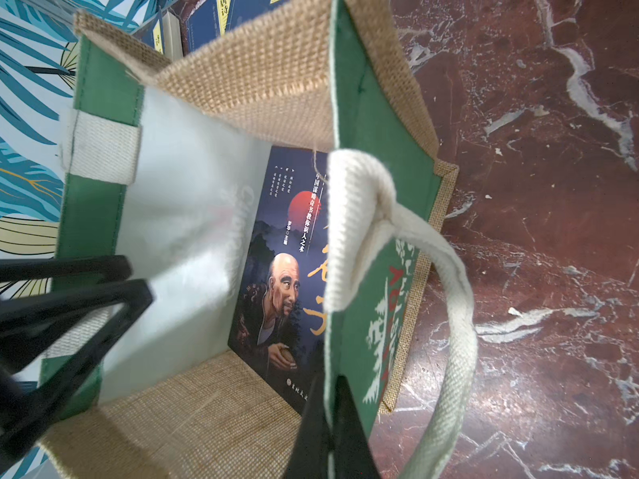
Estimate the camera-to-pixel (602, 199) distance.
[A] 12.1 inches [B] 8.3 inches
[B] 8.3 inches
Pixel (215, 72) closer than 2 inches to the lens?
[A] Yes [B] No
[B] No
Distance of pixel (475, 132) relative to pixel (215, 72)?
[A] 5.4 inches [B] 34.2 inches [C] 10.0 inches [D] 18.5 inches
[C] 10.0 inches
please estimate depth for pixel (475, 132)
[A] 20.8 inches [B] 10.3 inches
[B] 10.3 inches
